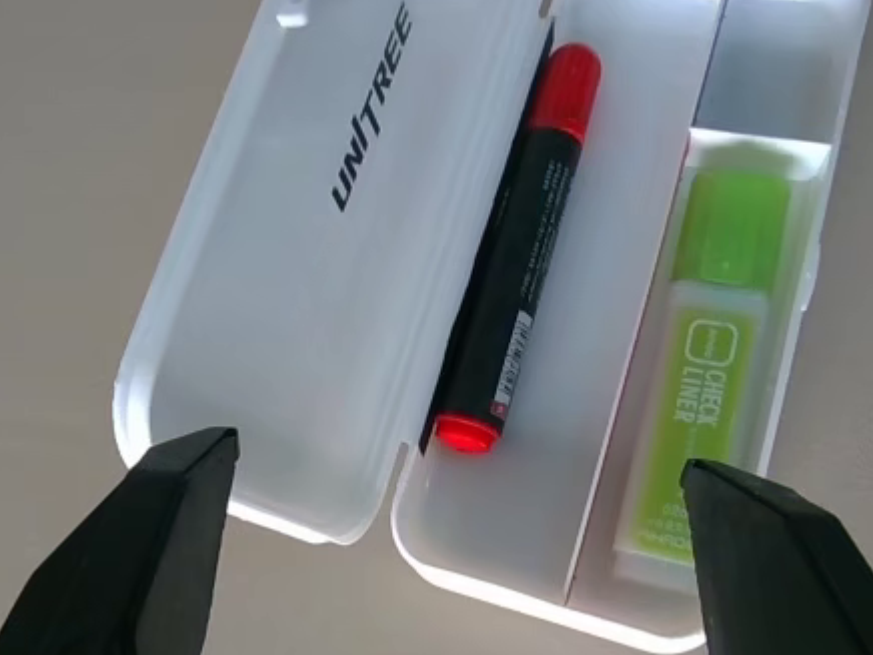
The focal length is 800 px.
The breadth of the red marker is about 2.0 centimeters.
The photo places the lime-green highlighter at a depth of 20.2 centimeters.
